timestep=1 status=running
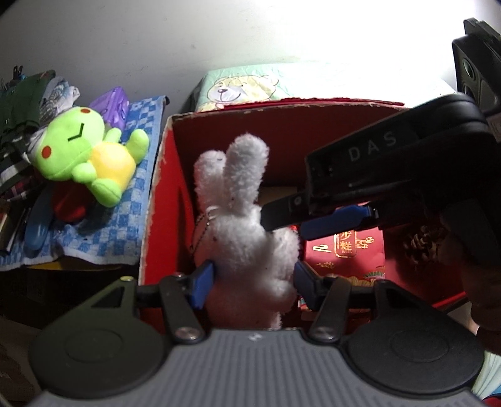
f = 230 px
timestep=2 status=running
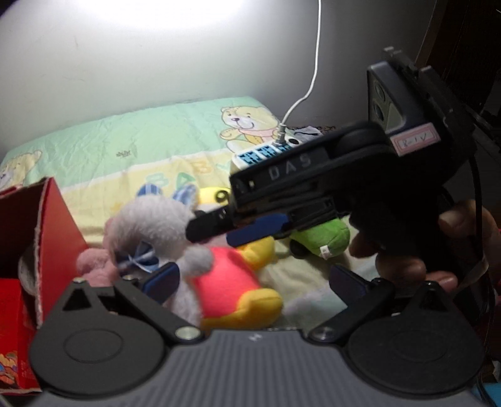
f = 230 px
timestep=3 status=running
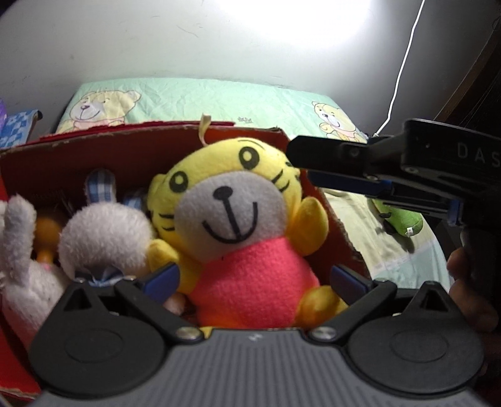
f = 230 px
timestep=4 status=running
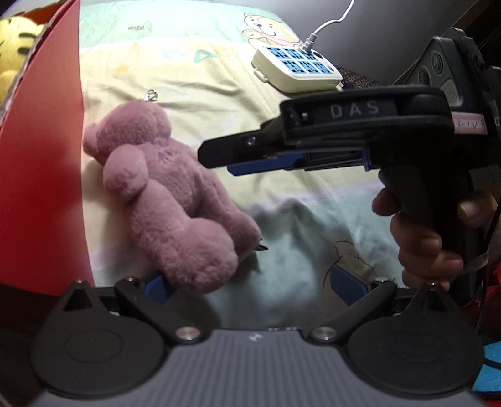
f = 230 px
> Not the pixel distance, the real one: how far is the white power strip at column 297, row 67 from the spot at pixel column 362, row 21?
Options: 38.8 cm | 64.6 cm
64.6 cm
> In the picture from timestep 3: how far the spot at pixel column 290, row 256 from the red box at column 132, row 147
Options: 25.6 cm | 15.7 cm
15.7 cm
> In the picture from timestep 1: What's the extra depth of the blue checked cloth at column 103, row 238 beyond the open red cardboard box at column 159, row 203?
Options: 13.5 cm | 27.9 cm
13.5 cm
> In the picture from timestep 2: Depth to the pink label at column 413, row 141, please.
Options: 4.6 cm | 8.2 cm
8.2 cm
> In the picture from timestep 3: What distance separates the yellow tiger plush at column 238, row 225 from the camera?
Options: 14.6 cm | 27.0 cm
14.6 cm
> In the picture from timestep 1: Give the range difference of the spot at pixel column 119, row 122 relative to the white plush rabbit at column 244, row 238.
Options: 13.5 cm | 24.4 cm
24.4 cm
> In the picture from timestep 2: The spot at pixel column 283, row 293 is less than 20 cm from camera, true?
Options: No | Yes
No
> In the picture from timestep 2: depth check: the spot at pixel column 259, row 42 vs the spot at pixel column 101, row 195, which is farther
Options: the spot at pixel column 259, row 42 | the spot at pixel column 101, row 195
the spot at pixel column 259, row 42
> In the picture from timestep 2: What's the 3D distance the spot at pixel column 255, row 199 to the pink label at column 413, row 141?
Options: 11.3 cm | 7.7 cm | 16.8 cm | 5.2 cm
7.7 cm
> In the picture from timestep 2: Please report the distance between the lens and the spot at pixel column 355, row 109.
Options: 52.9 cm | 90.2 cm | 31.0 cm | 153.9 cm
90.2 cm
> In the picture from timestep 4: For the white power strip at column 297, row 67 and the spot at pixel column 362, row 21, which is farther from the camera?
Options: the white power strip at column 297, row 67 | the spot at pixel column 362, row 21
the spot at pixel column 362, row 21
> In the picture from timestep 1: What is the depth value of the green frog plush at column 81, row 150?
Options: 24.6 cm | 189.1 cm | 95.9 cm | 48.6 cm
24.6 cm
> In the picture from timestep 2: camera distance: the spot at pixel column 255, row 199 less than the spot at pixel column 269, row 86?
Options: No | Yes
Yes
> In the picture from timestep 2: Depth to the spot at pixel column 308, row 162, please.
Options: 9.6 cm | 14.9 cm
9.6 cm
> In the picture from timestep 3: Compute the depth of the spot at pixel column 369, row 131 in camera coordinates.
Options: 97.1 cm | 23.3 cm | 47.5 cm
97.1 cm
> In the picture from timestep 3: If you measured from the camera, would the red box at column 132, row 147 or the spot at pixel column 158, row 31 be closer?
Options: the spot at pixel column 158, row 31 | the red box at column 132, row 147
the red box at column 132, row 147
